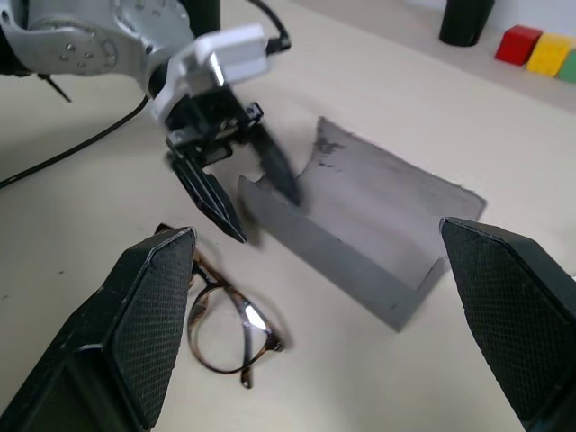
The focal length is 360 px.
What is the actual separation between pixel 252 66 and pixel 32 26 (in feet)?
0.499

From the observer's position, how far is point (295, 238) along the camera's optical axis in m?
0.261

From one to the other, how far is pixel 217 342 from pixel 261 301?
0.039 meters

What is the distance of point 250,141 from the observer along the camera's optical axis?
0.942 feet

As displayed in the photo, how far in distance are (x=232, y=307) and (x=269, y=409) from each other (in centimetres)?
6.8

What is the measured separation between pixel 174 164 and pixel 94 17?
4.29 inches

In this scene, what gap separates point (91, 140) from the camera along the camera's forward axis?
1.179ft

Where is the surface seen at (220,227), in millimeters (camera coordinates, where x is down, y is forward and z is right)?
(8, 254, -46)

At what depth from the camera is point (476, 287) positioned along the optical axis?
0.084 meters

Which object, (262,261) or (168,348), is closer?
(168,348)

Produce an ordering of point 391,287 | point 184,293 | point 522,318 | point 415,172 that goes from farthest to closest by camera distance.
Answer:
point 415,172, point 391,287, point 184,293, point 522,318

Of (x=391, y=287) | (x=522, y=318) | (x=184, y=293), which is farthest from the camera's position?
(x=391, y=287)

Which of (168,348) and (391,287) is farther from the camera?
(391,287)

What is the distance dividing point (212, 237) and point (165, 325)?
0.203 meters

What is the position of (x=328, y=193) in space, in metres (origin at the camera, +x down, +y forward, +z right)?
(-0.019, 0.308, 0.038)

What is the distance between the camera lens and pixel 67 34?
0.762 ft

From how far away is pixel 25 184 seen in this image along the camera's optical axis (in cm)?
31.8

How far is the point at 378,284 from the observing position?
220 mm

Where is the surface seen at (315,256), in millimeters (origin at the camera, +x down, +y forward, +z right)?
(30, 253, 22)

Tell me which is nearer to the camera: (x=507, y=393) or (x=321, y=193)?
(x=507, y=393)

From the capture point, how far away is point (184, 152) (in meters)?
0.248

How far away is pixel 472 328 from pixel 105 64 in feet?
0.926

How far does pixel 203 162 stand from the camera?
0.268 meters
